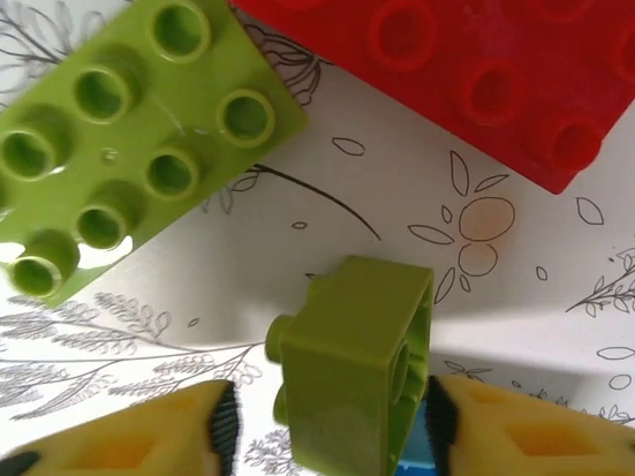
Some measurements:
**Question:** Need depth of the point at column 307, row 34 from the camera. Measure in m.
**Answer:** About 0.063m

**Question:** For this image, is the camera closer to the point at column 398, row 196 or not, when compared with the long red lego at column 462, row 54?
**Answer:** No

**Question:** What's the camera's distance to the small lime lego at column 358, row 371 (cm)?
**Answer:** About 7.1cm

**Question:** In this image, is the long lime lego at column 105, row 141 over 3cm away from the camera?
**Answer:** Yes

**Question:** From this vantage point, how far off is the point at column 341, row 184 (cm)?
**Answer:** About 9.3cm

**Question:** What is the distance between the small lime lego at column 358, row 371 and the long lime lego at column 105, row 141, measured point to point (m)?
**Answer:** About 0.057m

